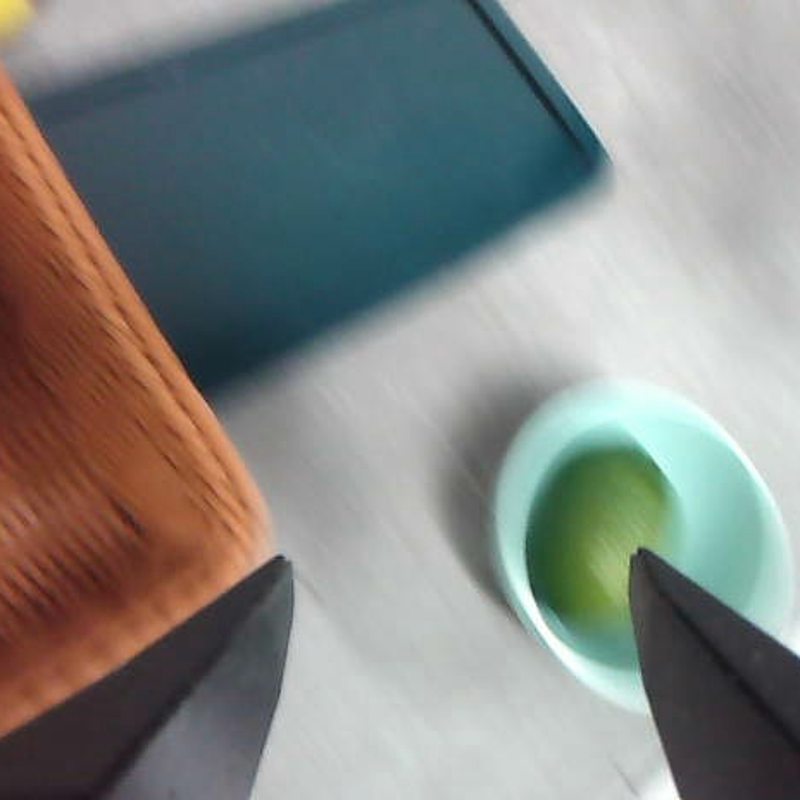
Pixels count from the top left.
The brown woven wicker basket at x=21, y=492 sits two hundred twenty-three millimetres from the gripper's fingertips.
